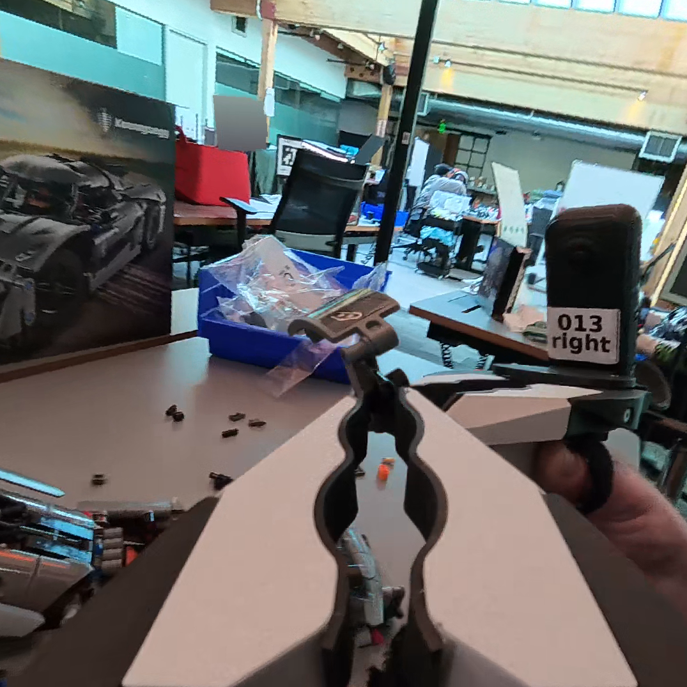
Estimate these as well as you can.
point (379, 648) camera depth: 27 centimetres.
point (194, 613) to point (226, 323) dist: 59 centimetres.
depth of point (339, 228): 280 centimetres.
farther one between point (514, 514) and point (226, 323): Point (226, 323).
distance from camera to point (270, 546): 8 centimetres.
